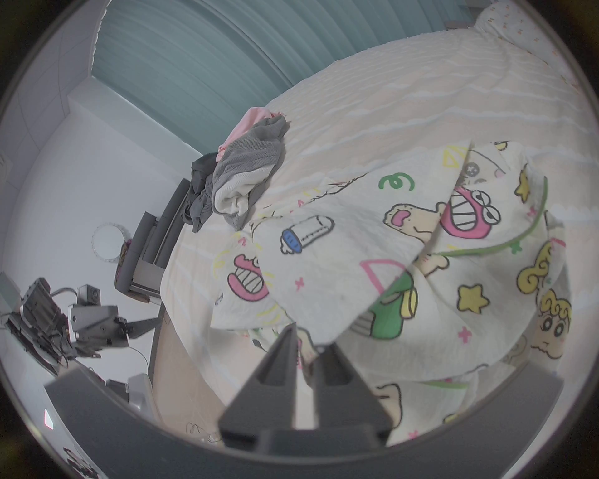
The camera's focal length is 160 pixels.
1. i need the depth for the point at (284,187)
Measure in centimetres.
27.7 cm
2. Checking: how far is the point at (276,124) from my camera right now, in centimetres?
39.8 cm
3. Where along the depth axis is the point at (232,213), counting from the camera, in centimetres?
29.8 cm
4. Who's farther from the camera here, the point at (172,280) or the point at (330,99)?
the point at (172,280)
